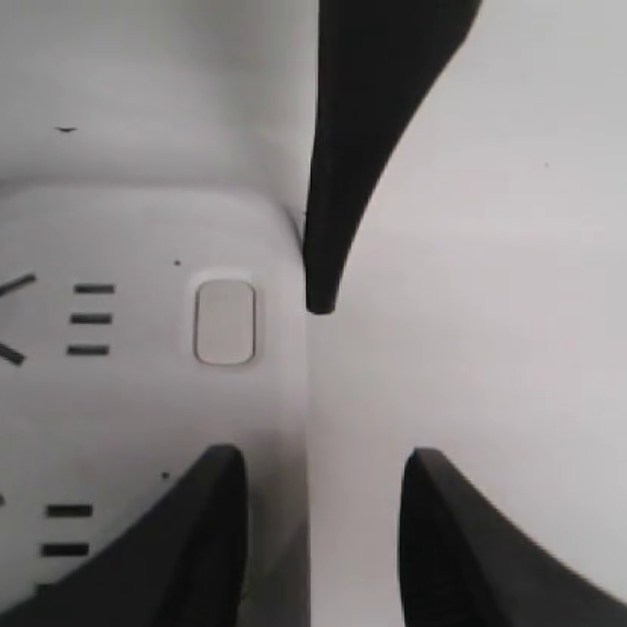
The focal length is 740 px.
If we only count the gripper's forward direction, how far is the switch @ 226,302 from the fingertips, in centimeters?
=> 4.0
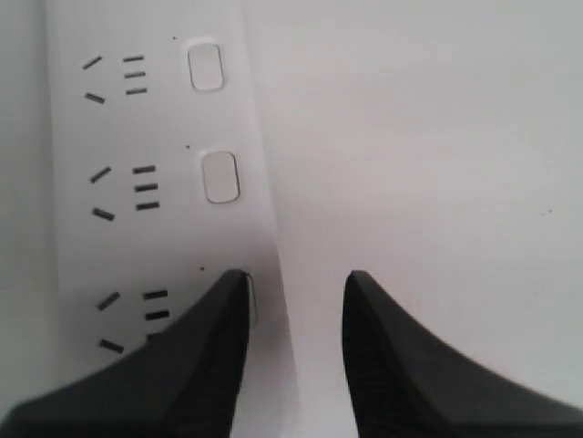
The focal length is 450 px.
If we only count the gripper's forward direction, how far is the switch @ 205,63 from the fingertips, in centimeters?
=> 7.4
